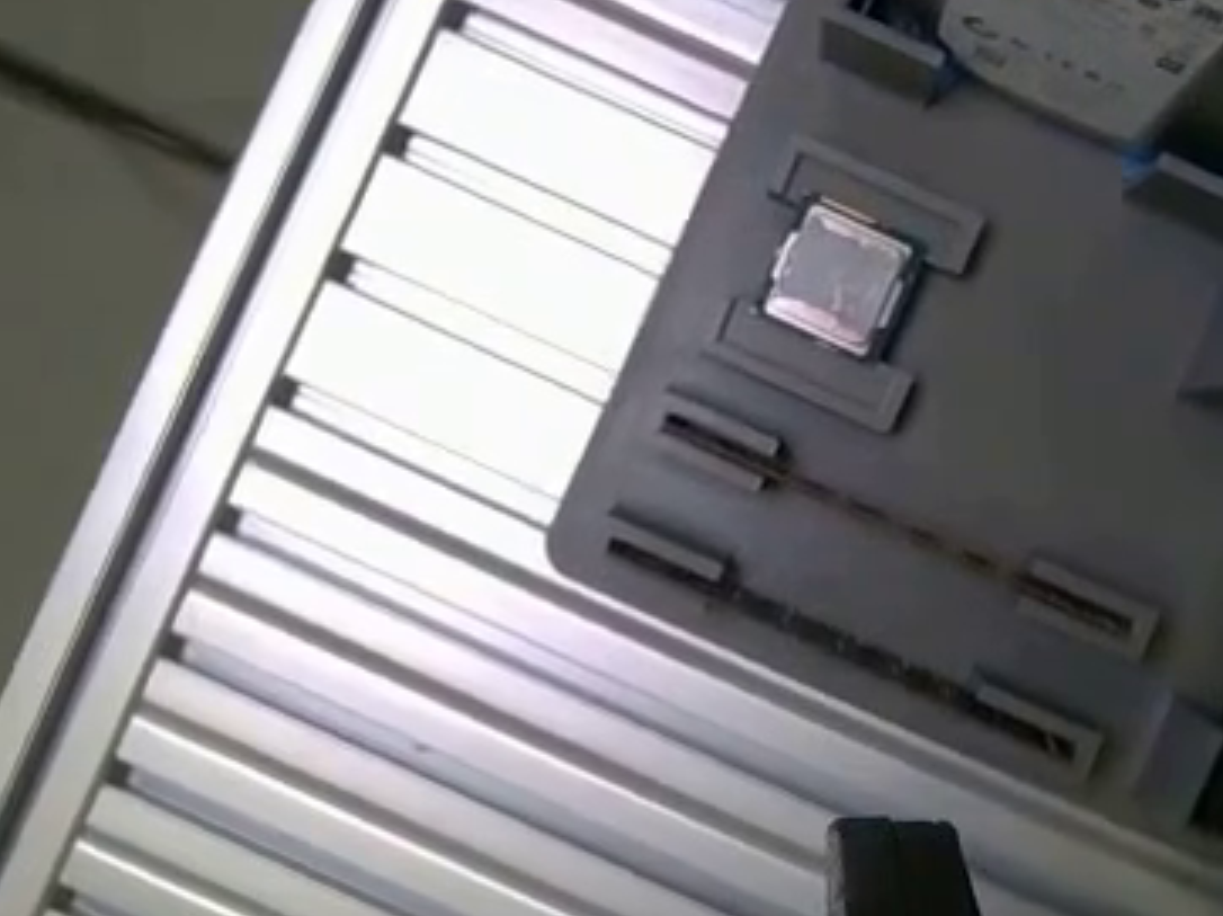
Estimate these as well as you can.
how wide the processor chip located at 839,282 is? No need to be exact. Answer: around 3cm
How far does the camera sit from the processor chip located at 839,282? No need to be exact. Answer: around 36cm
